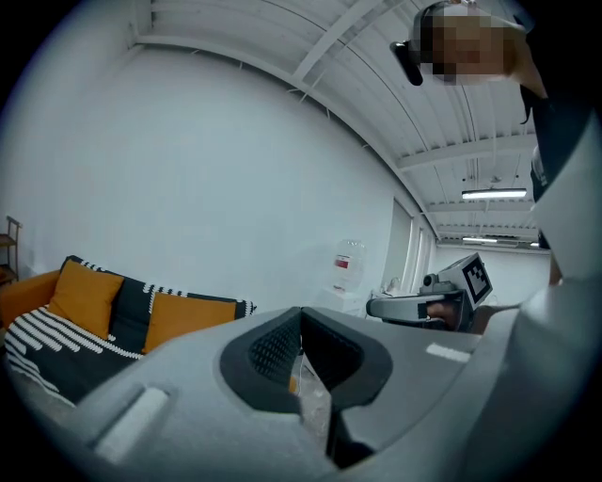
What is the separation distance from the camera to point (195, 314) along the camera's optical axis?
74.6 cm

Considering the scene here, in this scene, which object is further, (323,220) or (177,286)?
(323,220)

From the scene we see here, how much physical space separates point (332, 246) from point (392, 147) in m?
1.946

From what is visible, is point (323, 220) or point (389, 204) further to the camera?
point (389, 204)

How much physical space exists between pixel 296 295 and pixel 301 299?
0.250ft

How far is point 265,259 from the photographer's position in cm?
114.3

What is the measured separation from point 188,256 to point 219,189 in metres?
0.549

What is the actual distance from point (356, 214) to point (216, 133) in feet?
5.642

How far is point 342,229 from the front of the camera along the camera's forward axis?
1.568 metres

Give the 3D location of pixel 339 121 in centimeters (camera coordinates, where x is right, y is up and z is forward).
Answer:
(61.7, 172.0, 162.3)

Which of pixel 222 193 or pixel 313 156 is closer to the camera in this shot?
pixel 222 193

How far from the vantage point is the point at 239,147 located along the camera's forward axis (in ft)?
3.472

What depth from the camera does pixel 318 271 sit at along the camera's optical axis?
4.543 ft

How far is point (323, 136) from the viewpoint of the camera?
1.483 metres

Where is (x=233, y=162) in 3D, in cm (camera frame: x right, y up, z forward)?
(-51.3, 67.0, 104.1)

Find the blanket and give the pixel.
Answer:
[47,349]

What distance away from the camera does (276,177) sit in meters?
1.211

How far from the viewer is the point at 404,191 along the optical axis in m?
2.535
